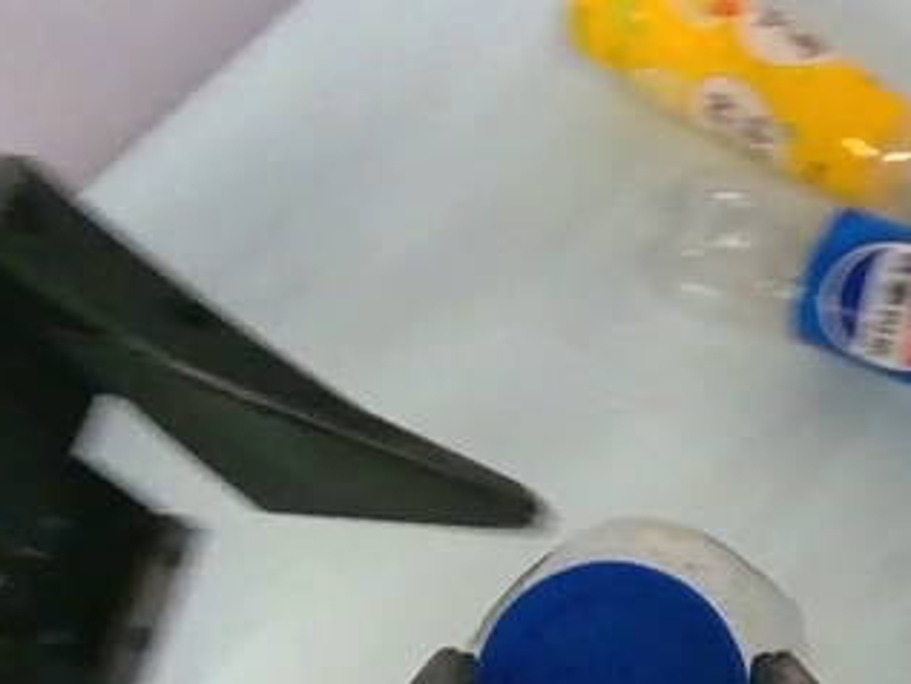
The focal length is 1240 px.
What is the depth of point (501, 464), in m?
0.55
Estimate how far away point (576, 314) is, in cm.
57.2
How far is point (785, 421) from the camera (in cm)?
52.0
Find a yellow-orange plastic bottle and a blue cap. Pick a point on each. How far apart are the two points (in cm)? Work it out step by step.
Yellow-orange plastic bottle: pixel (708, 53), depth ~ 53.6 cm
Blue cap: pixel (607, 659), depth ~ 12.7 cm
Difference across the image ~ 22.4 cm
Depth difference = 53.6 - 12.7 = 40.9 cm
Distance = sqrt(difference across the image**2 + depth difference**2) = sqrt(22.4**2 + 40.9**2) = 46.6 cm
